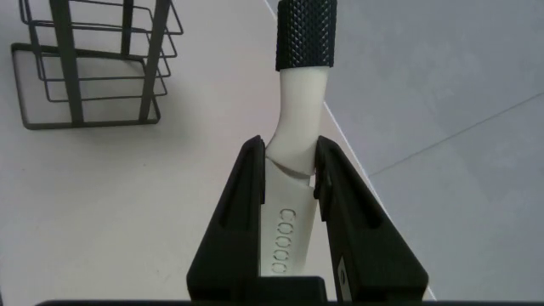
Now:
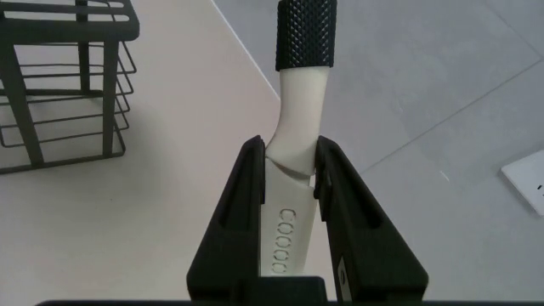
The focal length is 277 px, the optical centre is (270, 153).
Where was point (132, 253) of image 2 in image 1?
[162, 220]
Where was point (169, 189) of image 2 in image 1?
[201, 160]
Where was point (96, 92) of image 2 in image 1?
[133, 56]
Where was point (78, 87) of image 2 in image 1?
[118, 51]
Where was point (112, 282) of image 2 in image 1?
[142, 245]
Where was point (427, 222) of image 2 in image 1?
[457, 223]
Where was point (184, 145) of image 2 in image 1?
[218, 119]
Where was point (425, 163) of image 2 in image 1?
[464, 162]
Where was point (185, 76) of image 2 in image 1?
[223, 49]
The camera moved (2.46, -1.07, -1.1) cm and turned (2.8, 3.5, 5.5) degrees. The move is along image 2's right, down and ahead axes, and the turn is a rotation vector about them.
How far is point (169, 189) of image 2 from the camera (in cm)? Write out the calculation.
In image 1: (201, 160)
Lens distortion: small
Without the rotation = (201, 160) rotated by (-2.8, -3.5, -5.5) degrees = (184, 181)
Disparity in x = 184 - 169 = 15 px
Pixels from centre = 184 - 270 = -86 px
Depth = (focal length * move right - pixels from centre * move ahead) / disparity = (277 * 2.46 - (-86) * (-1.1)) / 15 = (681.42 - 94.6) / 15 = 586.82 / 15 = 39.1 cm
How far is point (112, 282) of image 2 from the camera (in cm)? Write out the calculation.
In image 1: (142, 245)
Lens distortion: small
Without the rotation = (142, 245) rotated by (-2.8, -3.5, -5.5) degrees = (129, 277)
Disparity in x = 129 - 112 = 17 px
Pixels from centre = 129 - 270 = -141 px
Depth = (focal length * move right - pixels from centre * move ahead) / disparity = (277 * 2.46 - (-141) * (-1.1)) / 17 = (681.42 - 155.1) / 17 = 526.32 / 17 = 31.0 cm
